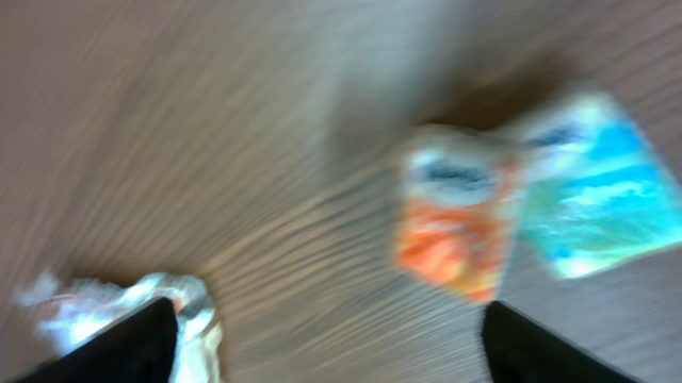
**From the wrist camera, does the packet at column 602, row 211 show up left or right of the gripper?
A. right
B. left**
A

**Looking down the gripper's axis, how far ahead of the tips is the packet at column 602, row 211?
A. 5.3 centimeters
B. 34.2 centimeters
C. 9.8 centimeters
D. 18.3 centimeters**
A

